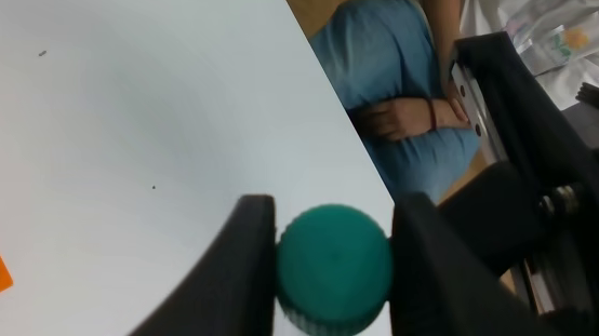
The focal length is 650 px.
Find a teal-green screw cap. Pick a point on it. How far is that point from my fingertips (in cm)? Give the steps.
Where the fingertips would meet: pixel (333, 240), depth ~ 12.4 cm
Teal-green screw cap: pixel (334, 260), depth ~ 10.9 cm
Ahead = object depth - fingertip depth = 10.9 - 12.4 = -1.5 cm
Right of the fingertips ~ 0.0 cm
Down from the fingertips ~ 0.0 cm
Total distance = sqrt(ahead**2 + right**2 + down**2) = sqrt((-1.5)**2 + 0.0**2 + 0.0**2) = 1.5 cm
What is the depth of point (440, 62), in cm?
135.2
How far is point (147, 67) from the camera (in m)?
0.529
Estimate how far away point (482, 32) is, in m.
1.339
